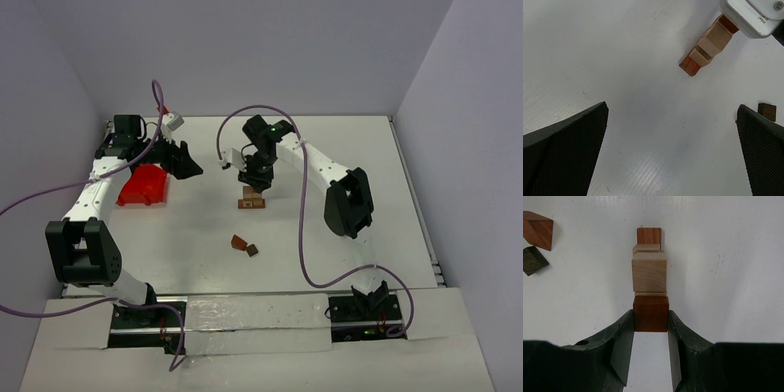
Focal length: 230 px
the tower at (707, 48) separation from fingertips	18 cm
